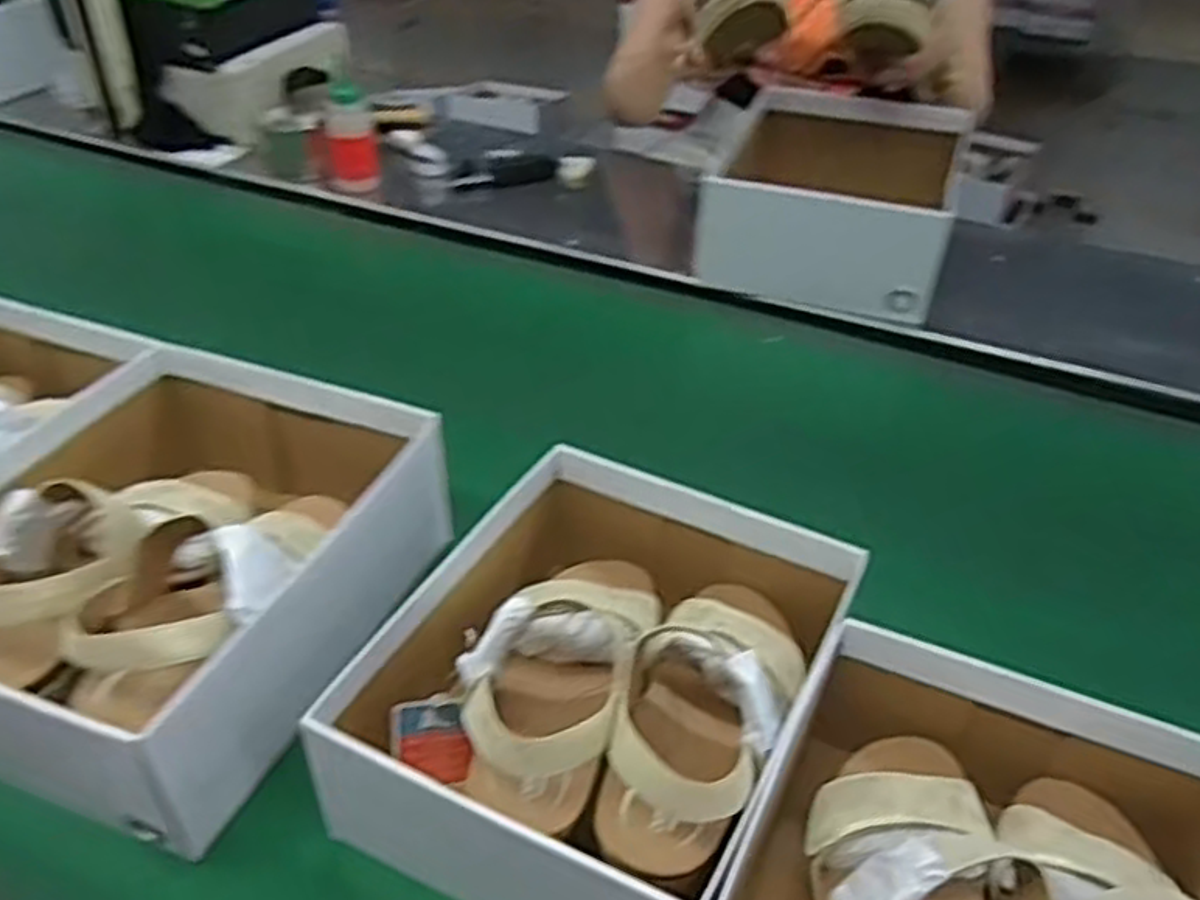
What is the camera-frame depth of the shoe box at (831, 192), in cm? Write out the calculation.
Edges: (701, 178), (953, 224)
Physical size across the line of sight: about 27.5 cm
Size in pixels = sqrt((953 - 701)^2 + (224 - 178)^2) = 256 px
Focal length: about 990 px
Depth = focal length * physical size / size in pixels = 990 * 27.5 / 256 = 106.3 cm
